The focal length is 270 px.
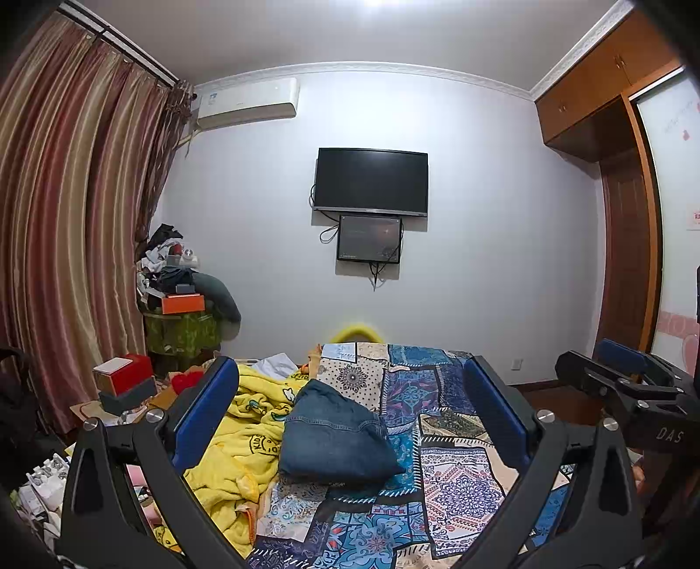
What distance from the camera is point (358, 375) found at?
34.50 inches

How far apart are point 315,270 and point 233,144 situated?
1.206 m

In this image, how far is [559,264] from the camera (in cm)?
167.3

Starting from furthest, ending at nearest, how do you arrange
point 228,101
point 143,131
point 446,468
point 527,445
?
point 228,101 → point 143,131 → point 446,468 → point 527,445

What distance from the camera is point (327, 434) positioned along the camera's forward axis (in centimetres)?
49.9

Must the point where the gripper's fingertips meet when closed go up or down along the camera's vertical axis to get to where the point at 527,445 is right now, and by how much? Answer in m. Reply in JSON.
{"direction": "down", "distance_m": 0.023}

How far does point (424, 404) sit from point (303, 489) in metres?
0.461

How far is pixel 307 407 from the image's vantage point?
0.573 metres

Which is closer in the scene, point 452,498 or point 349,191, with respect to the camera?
point 452,498

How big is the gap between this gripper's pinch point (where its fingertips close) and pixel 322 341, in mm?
1755

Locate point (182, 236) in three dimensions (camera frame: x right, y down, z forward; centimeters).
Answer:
(-134.4, -36.4, 182.4)

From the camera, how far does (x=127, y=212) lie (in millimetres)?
1319

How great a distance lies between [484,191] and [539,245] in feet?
2.018

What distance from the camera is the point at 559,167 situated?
1.607 m

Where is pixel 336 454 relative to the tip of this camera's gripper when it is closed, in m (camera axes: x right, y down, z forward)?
(-0.028, 0.297, 0.311)

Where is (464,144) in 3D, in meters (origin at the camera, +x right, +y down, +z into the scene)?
(0.834, -1.006, 1.655)

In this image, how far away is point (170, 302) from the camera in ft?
4.291

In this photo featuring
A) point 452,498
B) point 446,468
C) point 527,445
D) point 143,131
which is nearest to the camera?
point 527,445

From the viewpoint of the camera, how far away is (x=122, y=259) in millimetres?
1292

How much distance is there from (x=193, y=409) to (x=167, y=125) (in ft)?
7.836

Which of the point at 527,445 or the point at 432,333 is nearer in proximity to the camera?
the point at 527,445

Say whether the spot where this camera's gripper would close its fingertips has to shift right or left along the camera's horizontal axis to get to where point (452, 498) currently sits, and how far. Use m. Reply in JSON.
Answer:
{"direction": "right", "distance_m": 0.192}

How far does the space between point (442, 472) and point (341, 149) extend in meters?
1.792

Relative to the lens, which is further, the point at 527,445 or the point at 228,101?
the point at 228,101

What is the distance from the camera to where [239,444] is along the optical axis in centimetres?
50.4

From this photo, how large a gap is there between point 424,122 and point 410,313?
138.8cm

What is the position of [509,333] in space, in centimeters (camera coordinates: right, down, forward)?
(119.3, 38.9, 175.0)
